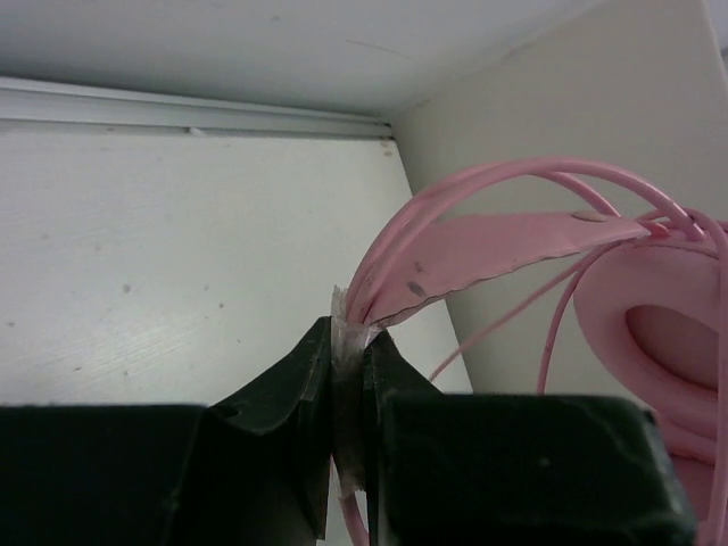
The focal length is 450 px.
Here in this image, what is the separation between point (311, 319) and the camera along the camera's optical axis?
61.9 cm

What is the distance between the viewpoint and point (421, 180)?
97.0cm

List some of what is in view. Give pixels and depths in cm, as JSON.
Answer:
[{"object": "thin headband", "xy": [501, 243], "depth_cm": 13.9}]

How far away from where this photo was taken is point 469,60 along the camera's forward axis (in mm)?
804

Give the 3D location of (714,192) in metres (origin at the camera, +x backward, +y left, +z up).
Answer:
(-0.670, -0.541, 0.128)

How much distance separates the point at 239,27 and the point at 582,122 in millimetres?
592

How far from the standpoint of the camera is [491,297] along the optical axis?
0.900 metres

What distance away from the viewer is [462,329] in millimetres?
958

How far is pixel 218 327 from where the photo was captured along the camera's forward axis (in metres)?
0.503

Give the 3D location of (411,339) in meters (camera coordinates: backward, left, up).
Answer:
(-0.804, -0.083, -0.116)

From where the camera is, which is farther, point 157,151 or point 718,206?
point 718,206

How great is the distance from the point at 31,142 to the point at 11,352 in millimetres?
189

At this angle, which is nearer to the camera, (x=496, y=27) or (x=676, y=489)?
(x=676, y=489)

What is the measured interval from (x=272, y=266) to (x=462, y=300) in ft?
1.617

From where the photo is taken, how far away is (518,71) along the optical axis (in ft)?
2.658

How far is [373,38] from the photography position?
60.9cm

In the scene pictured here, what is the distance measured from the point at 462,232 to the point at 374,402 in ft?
0.258

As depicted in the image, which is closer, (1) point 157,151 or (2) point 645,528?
(2) point 645,528
